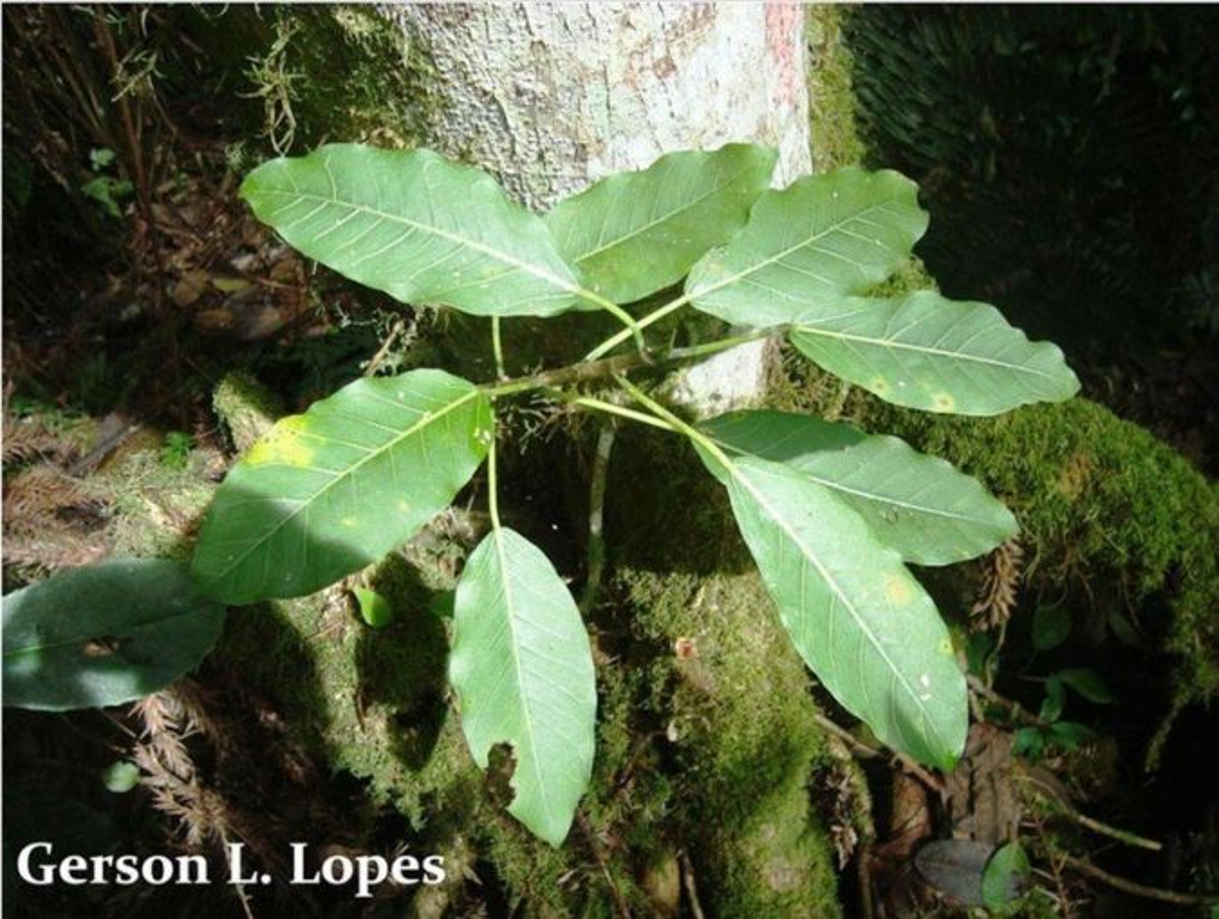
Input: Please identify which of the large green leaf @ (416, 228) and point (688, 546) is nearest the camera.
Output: large green leaf @ (416, 228)
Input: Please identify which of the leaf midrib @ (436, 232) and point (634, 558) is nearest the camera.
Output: leaf midrib @ (436, 232)
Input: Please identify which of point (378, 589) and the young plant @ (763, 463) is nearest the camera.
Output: young plant @ (763, 463)
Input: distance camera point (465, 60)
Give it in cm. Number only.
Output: 68.5
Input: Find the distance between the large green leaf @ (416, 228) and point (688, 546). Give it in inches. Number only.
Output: 9.9
